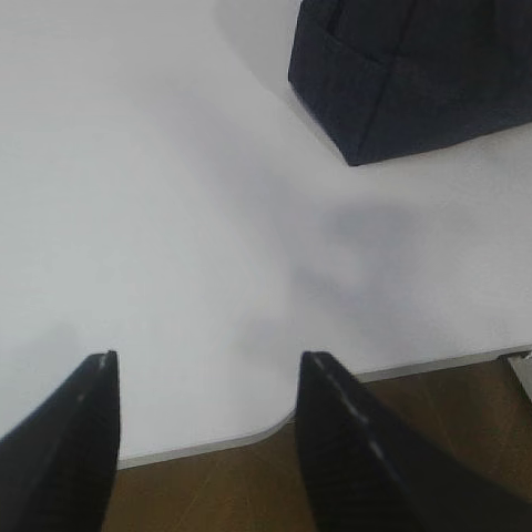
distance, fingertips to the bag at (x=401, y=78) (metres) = 0.354
